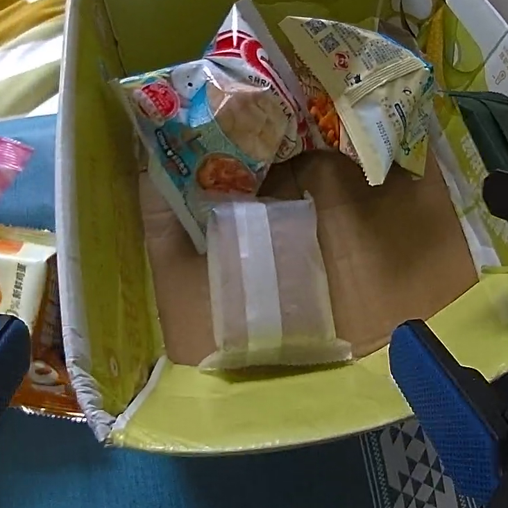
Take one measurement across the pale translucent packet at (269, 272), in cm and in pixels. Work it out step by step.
True size ≈ 8.7 cm
Endpoints: (265, 201), (276, 365)
Size in the image = sqrt((276 - 265)^2 + (365 - 201)^2) = 164 px
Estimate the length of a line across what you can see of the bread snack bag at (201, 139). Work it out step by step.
True size ≈ 10.2 cm
Endpoints: (149, 174), (296, 78)
Size in the image = sqrt((296 - 149)^2 + (174 - 78)^2) = 176 px
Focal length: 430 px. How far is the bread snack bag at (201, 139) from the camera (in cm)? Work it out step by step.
Depth = focal length * true size / size in the image = 430 * 10.2 / 176 = 24.9 cm
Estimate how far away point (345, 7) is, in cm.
31.8
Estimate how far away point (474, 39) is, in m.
0.22
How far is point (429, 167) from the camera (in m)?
0.28
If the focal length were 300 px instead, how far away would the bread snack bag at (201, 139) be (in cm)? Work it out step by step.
Depth = focal length * true size / size in the image = 300 * 10.2 / 176 = 17.4 cm
